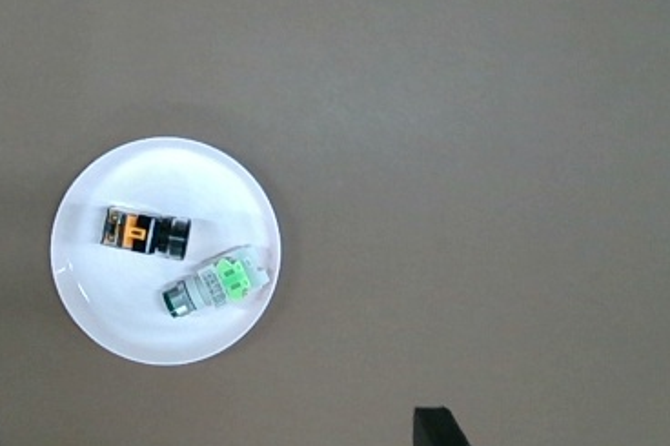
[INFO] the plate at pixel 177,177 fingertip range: 0.414 meters.
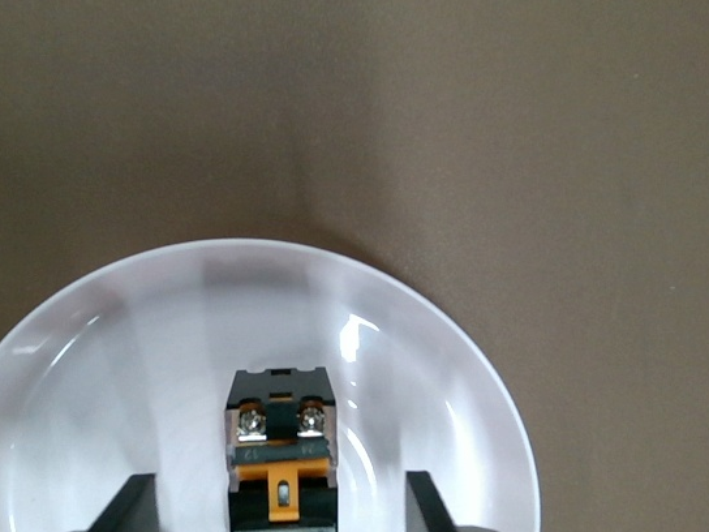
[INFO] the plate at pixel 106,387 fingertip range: 0.063 meters.
